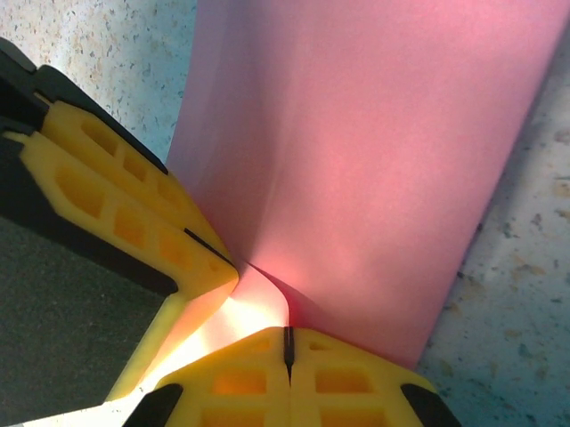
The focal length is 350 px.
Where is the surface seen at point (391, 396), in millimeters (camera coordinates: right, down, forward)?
(18, 30, 58)

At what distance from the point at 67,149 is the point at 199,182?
0.044 m

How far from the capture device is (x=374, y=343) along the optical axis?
0.080 metres

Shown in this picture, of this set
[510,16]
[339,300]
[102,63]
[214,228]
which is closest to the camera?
[510,16]

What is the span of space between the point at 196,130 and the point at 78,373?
0.241 ft

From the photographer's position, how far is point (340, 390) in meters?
0.071

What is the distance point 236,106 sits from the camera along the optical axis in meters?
0.100

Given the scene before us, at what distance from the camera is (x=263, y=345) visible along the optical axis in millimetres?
79

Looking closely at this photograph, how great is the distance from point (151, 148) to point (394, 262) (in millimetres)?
94

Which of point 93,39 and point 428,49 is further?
point 93,39

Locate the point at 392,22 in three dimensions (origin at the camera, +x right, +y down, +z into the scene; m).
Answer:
(0.022, -0.040, 0.071)

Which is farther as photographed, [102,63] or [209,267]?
[102,63]

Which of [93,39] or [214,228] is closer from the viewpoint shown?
[214,228]

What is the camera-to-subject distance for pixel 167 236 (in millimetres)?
78

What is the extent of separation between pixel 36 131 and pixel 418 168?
0.077 meters

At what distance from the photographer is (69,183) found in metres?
0.065

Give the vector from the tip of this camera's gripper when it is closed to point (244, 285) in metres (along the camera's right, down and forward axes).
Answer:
(-0.014, -0.014, 0.010)

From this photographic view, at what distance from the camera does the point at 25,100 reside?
66mm

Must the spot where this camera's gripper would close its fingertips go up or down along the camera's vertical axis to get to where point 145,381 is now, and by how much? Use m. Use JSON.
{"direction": "down", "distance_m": 0.032}

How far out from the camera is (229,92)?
10.1 centimetres

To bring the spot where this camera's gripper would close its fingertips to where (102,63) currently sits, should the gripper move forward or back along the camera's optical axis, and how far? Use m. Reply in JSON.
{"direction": "forward", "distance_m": 0.046}

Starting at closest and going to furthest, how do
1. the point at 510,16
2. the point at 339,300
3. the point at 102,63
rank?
1. the point at 510,16
2. the point at 339,300
3. the point at 102,63

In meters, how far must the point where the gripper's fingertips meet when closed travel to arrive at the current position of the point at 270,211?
0.037

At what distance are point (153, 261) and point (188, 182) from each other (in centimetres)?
5.1

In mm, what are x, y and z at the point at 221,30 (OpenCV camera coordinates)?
(-19, -54, 101)

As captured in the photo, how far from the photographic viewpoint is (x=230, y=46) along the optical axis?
9.9 centimetres

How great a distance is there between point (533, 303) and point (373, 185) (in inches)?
1.46
